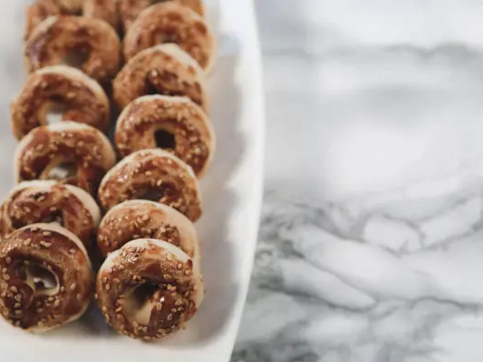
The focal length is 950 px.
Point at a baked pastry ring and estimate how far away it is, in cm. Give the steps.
Pixel: (149, 288)
Endpoints: (96, 292), (203, 286)
Apparent span = √((203 - 96)² + (292 - 286)²) = 107 px
True span ≈ 5.3 cm
Distance from the camera = focal length × true span / apparent span = 950 × 5.3 / 107 = 47.1 cm
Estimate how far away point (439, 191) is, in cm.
55.8
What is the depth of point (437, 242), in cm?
53.7
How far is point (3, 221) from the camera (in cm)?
50.1
